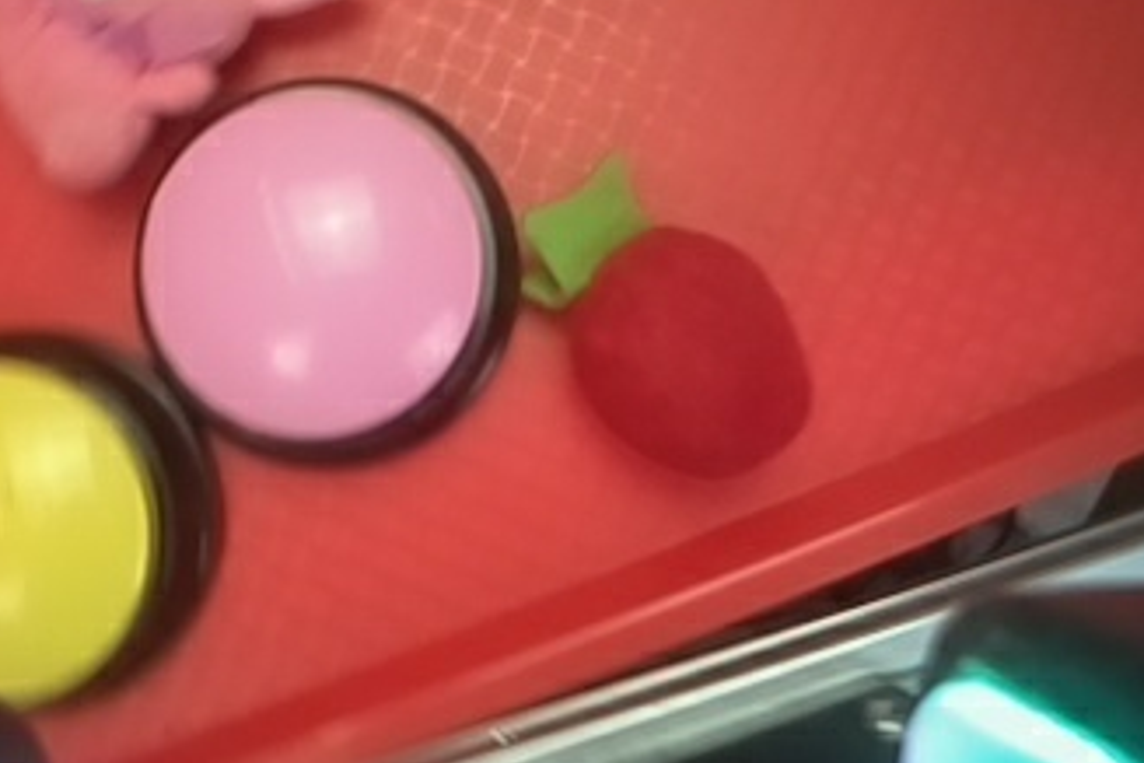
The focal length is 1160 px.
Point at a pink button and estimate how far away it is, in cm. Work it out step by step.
Location: (313, 264)
Edges: (321, 82), (321, 460)
Apparent span = 460 - 82 = 378 px
Real span ~ 7.9 cm
Depth = focal length * real span / apparent span = 1160 * 7.9 / 378 = 24.2 cm
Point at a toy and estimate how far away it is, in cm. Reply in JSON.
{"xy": [120, 29], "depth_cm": 24.1}
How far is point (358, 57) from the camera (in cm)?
26.6
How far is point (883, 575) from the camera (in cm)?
26.1
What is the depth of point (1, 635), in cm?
23.1
